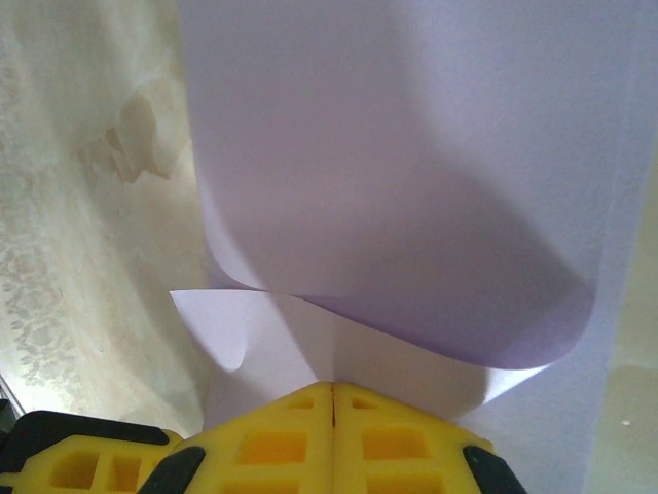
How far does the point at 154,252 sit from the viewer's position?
5.66 inches

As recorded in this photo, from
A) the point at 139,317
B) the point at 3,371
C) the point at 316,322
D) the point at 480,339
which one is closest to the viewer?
the point at 480,339

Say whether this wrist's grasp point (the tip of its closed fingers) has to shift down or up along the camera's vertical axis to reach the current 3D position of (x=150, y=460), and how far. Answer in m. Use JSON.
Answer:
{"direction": "down", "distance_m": 0.024}

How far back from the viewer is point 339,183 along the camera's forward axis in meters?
0.080

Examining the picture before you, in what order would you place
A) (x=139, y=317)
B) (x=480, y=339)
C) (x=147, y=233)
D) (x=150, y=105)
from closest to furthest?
1. (x=480, y=339)
2. (x=150, y=105)
3. (x=147, y=233)
4. (x=139, y=317)

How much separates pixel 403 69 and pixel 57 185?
203 mm

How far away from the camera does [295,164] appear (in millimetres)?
87

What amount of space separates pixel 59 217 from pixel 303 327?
0.603 ft

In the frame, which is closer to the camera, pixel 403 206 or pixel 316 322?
pixel 403 206

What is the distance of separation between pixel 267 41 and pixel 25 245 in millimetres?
282

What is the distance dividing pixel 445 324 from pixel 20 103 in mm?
255

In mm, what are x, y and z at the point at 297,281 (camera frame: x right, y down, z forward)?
(-7, 7, 95)

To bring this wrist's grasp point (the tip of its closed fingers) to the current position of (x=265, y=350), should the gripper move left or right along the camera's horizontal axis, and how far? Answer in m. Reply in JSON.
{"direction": "left", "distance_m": 0.017}

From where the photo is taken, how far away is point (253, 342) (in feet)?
0.361

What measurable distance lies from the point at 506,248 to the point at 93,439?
0.118 metres

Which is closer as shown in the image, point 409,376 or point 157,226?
point 409,376

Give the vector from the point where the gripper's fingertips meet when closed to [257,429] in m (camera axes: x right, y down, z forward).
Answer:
(-0.013, -0.004, -0.023)

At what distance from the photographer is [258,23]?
0.282 ft

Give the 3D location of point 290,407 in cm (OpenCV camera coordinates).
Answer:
(-0.8, 3.0, 7.8)

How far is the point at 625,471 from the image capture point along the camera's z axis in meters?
0.057

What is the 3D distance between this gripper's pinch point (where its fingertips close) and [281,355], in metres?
0.019

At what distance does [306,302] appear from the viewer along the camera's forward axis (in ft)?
0.306

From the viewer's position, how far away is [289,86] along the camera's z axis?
8.4 centimetres

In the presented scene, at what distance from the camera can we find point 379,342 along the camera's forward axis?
81 mm

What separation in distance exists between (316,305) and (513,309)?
43 millimetres

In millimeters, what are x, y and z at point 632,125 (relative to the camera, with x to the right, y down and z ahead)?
(37, -15, 48)
